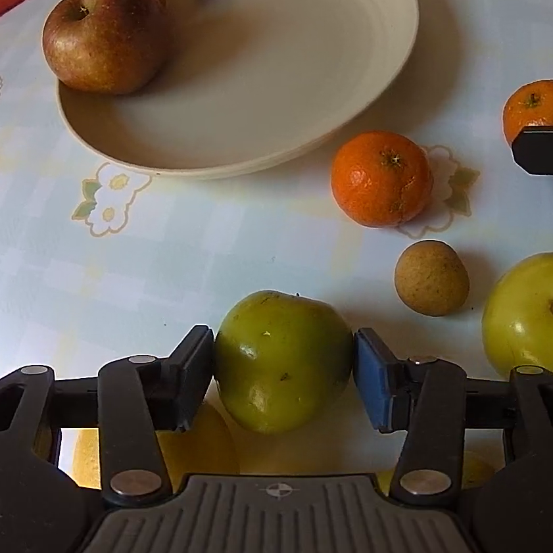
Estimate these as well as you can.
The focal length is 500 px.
(1) If the column index for the orange seen at (379, 172) were accidentally copied from the green apple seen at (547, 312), would it be too large or too small, with columns numbered left to right?
[A] too small
[B] too large
Solution: [B]
(2) If you removed whichever of the orange seen at (379, 172) or the green apple is further left in the image, which would remain?
[A] the green apple
[B] the orange
Solution: [A]
(3) If a hand at the photo's centre reaches for the small green-brown round fruit seen at (430, 276), does it go left or right?
[A] left
[B] right
Solution: [B]
(4) Suppose someone pokes the small green-brown round fruit seen at (430, 276) so it slides left in the picture; does it go away from the centre or toward the centre of the frame?
[A] away from the centre
[B] toward the centre
Solution: [B]
(5) Cropping in from just one edge, from which edge, top or bottom, would the orange seen at (379, 172) survive longer than the green apple?
[A] top
[B] bottom
Solution: [B]
